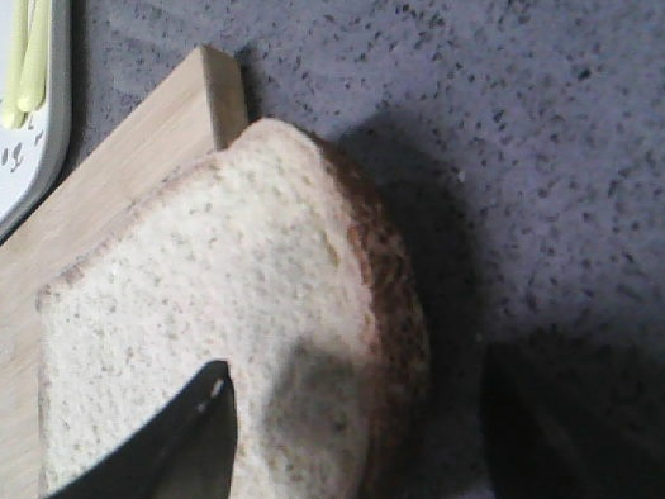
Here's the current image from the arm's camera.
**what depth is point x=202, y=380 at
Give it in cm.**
It's about 10 cm away.

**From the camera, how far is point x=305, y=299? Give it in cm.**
It's 13 cm away.

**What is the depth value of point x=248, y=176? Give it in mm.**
It's 152 mm away.

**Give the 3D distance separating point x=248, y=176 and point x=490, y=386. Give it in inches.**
About 3 in, straight-line.

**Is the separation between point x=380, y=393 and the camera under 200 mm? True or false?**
True.

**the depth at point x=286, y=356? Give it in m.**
Approximately 0.13 m.

